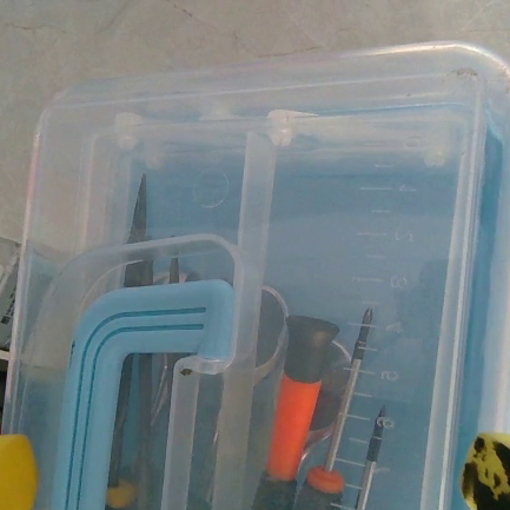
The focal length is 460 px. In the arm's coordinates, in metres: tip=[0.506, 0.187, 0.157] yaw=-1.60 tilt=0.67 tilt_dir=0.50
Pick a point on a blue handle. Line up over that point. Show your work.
Blue handle: pixel (93, 389)
Where the gripper would land: (360, 385)
Error right in the image: about -0.056 m
Error up in the image: about 0.009 m
Image right, in the arm's axes = (cos(yaw), sin(yaw)) = (cos(-1.60), sin(-1.60)) = (-0.029, -1.000)
Image up, in the arm's axes = (-sin(yaw), cos(yaw)) = (1.000, -0.029)
Move = error right * image right + error up * image up = -0.056 * (-0.029, -1.000) + 0.009 * (1.000, -0.029) = (0.011, 0.056) m
New position = tip + move = (0.506, 0.187) + (0.011, 0.056) = (0.517, 0.243) m
Distance to move = sqrt(0.011^2 + 0.056^2) = 0.057 m
Lined up to begin with (within 0.02 m)? 0.057 >= 0.02, so no
